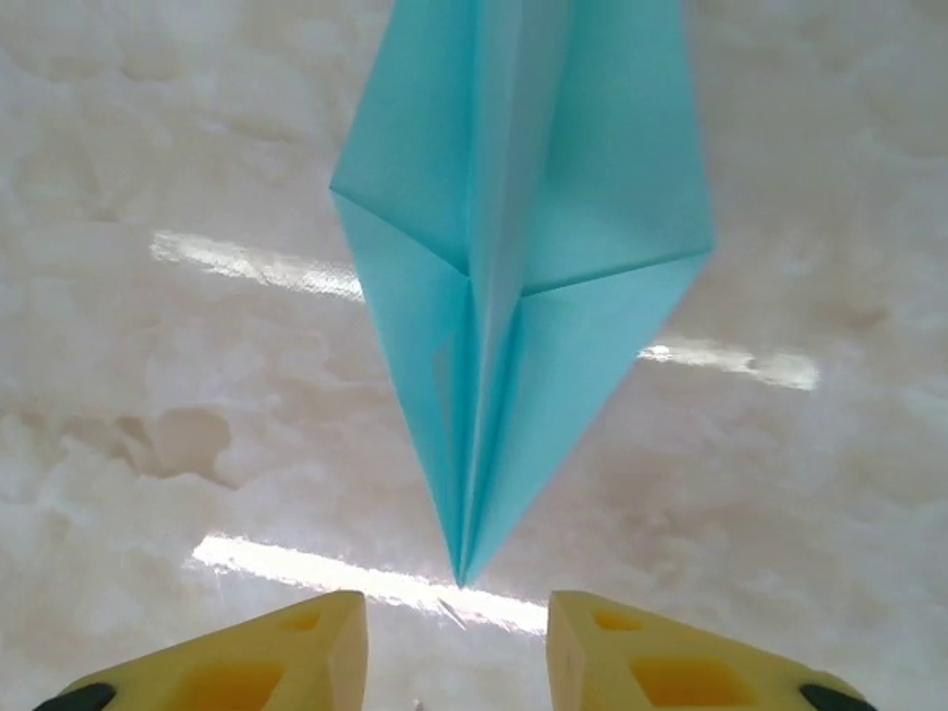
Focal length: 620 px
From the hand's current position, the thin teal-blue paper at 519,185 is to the right.
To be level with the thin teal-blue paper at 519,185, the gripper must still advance 12 cm.
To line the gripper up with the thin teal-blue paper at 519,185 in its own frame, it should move 2 cm to the right and 5 cm up.
